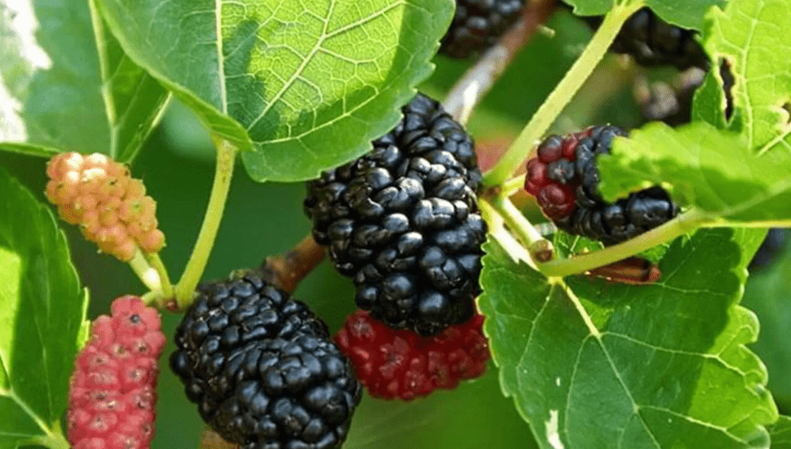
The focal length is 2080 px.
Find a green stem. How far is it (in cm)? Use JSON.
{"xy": [207, 224], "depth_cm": 22.2}
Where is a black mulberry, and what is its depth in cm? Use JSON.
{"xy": [406, 222], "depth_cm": 21.5}
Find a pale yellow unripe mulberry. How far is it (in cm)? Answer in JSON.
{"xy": [104, 203], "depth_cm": 21.8}
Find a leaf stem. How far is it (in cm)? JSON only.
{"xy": [626, 247], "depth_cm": 21.1}
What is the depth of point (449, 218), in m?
0.216
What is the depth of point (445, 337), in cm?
22.7
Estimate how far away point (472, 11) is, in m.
0.262
